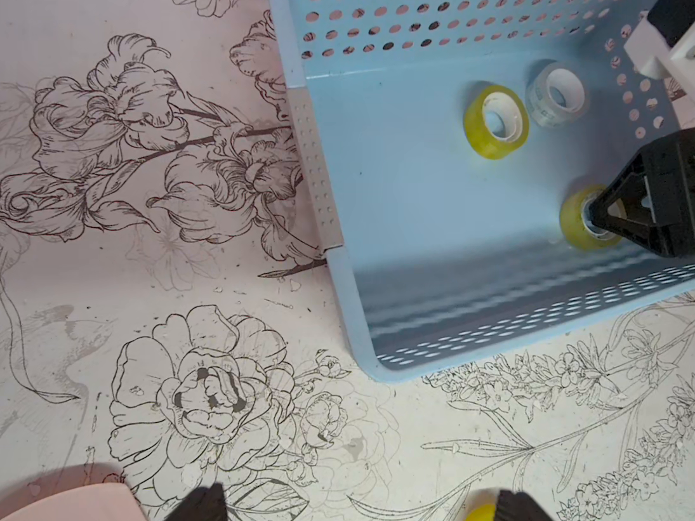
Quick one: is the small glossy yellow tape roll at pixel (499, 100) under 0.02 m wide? No
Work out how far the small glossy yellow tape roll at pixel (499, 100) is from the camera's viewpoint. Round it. Approximately 0.32 m
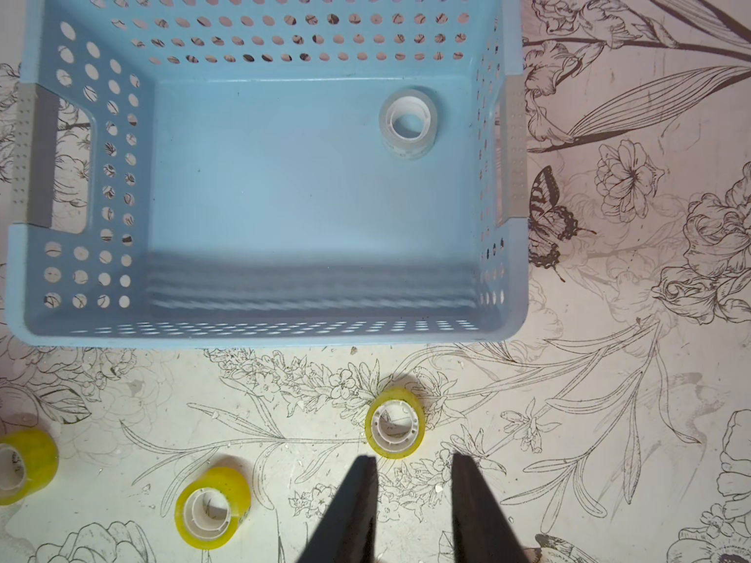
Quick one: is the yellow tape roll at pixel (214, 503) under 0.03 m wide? No
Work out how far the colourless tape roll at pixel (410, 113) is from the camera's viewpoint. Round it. Approximately 0.27 m
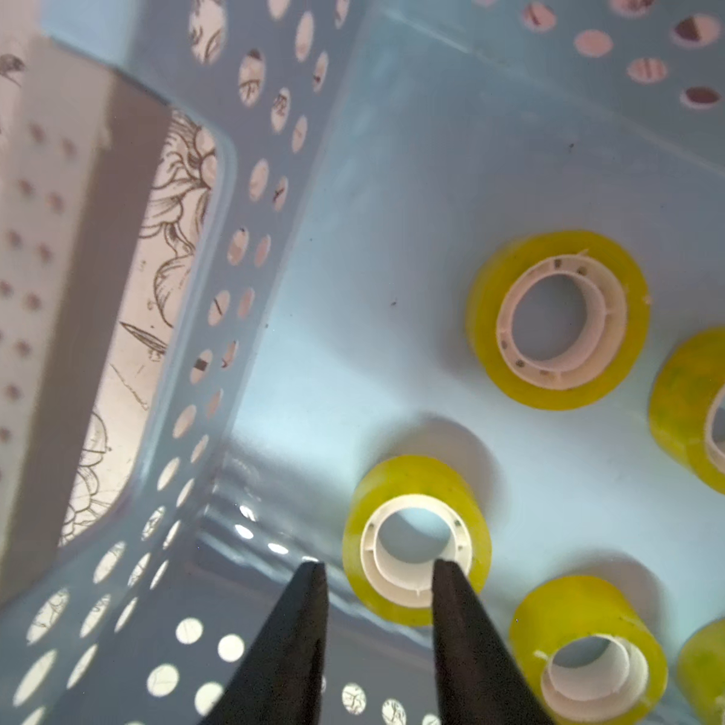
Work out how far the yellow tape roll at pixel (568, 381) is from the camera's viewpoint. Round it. Approximately 0.12 m
